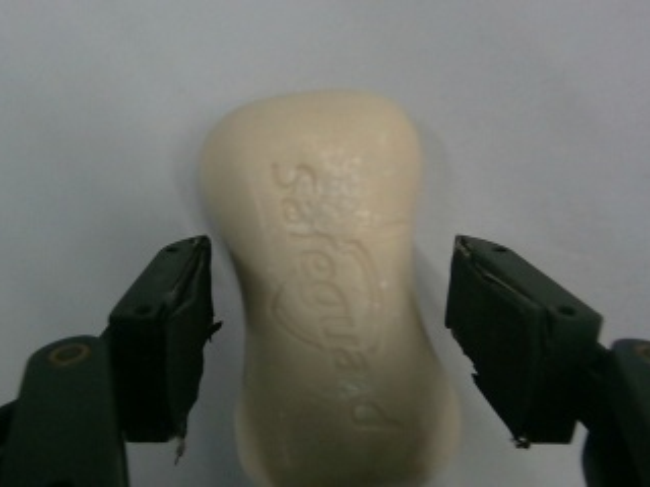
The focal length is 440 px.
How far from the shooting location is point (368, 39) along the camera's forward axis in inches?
4.88

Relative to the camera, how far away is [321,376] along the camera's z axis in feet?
0.256

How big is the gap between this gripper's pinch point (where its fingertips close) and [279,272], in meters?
0.035

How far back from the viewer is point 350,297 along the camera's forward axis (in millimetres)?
79

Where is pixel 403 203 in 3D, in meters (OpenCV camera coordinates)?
(0.016, -0.008, 0.094)

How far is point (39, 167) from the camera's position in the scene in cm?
11.6

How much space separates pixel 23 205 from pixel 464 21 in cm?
13.3

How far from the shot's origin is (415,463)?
0.079 metres

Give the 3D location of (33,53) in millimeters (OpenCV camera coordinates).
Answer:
(-81, -53, 116)

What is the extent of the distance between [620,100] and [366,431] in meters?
0.117

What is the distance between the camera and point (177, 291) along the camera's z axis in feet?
0.236

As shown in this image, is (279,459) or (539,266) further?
(539,266)

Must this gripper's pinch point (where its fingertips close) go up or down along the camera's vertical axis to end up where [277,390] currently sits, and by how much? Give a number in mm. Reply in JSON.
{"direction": "down", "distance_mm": 20}

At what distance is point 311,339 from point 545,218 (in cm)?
8.4

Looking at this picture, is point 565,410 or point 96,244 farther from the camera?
point 96,244

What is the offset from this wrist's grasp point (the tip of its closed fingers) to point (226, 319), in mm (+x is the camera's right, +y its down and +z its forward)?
(-28, 15, 8)

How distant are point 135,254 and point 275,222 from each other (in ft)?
0.193

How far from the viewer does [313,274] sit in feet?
0.258

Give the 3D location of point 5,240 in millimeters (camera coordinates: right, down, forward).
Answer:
(-88, -1, 115)

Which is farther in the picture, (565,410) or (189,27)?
(189,27)

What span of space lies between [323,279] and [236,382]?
58 mm

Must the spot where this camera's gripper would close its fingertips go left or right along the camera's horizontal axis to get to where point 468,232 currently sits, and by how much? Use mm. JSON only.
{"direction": "right", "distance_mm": 39}

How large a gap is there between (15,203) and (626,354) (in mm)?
140

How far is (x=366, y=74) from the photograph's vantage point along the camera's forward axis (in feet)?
0.407

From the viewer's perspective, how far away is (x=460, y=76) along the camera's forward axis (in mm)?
126
